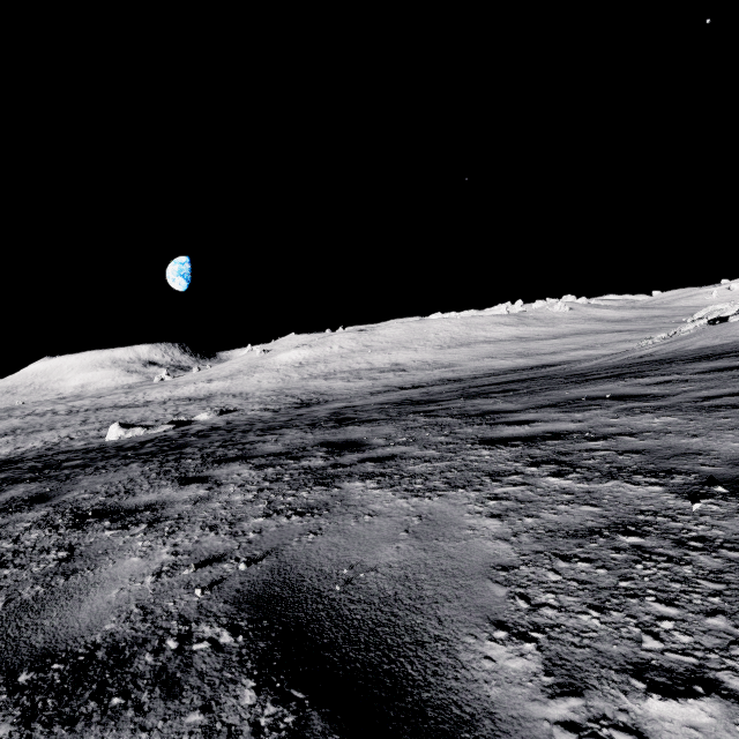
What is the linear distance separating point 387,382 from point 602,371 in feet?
98.9

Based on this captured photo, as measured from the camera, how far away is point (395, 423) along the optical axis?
22.0ft

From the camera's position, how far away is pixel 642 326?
61.2 meters

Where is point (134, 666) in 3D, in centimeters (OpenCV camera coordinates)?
(-84, 106, 132)

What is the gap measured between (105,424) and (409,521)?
4500cm

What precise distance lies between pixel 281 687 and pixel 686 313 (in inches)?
4015

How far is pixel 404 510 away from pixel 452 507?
0.30m

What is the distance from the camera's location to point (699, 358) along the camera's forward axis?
820 centimetres

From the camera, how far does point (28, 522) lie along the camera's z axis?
3.76m

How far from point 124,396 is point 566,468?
290ft

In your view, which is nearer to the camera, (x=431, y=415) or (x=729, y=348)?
(x=431, y=415)

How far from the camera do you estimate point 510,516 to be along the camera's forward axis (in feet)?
6.66

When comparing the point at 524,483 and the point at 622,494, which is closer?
the point at 622,494

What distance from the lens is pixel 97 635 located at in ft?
5.08

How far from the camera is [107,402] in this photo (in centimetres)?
6819

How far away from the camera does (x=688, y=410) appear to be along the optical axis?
388 centimetres

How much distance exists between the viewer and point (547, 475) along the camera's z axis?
2.60m

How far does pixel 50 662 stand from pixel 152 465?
5.59 meters

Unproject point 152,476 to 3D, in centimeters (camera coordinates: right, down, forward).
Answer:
(-311, 154, 531)

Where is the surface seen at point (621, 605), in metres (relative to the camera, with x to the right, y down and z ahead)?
(0.83, 0.78, 1.22)

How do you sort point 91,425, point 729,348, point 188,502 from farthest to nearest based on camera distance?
1. point 91,425
2. point 729,348
3. point 188,502

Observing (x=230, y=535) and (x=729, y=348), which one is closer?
(x=230, y=535)

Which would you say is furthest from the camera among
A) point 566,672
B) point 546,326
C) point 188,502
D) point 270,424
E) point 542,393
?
point 546,326
